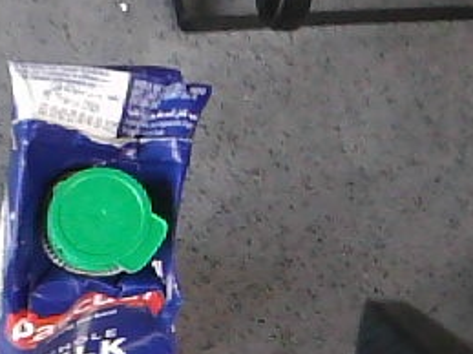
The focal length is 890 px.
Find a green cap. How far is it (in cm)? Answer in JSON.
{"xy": [105, 229], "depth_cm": 27.2}
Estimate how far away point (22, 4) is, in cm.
54.6
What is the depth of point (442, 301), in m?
0.480
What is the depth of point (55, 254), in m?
0.275
